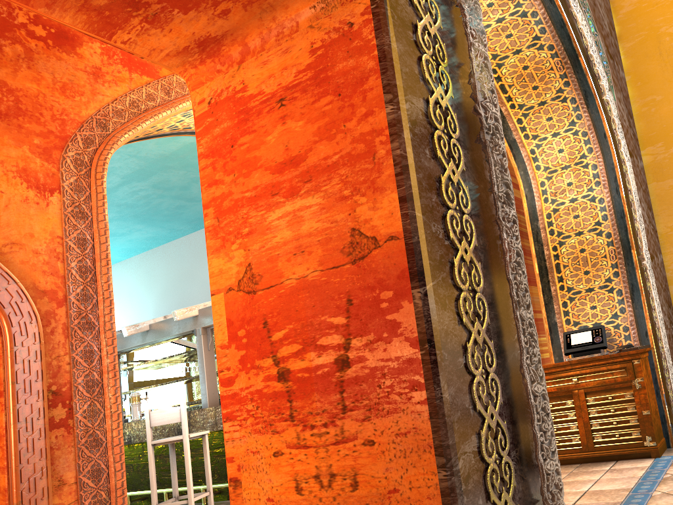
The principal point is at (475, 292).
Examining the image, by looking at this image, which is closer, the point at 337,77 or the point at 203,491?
the point at 337,77

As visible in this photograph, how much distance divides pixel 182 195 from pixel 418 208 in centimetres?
768

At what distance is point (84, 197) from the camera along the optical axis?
13.6 feet

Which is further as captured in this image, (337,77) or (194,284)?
(194,284)

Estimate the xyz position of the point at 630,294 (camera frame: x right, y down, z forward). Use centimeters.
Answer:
(169, 2, 595)

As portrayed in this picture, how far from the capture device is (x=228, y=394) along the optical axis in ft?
7.99

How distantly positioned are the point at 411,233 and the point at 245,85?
3.76 ft

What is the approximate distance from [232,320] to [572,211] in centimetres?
453

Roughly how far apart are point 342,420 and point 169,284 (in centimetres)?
978

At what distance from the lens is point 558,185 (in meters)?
6.38

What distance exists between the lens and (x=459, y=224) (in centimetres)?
232

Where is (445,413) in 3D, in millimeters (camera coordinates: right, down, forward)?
(-82, 423, 1965)

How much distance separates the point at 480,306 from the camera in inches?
92.3

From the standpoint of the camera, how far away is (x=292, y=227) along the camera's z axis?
231 cm

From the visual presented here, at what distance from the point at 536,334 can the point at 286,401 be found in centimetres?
112

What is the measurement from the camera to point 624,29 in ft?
26.9

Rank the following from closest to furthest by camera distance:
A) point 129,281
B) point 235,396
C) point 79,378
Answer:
1. point 235,396
2. point 79,378
3. point 129,281

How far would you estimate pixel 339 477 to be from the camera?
2130 mm

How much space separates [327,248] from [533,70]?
13.9ft

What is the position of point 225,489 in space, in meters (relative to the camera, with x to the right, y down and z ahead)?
(-3.19, 2.58, 7.35)

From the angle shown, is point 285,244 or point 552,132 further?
point 552,132

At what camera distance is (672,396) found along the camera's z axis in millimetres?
6134

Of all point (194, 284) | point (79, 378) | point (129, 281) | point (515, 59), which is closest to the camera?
point (79, 378)
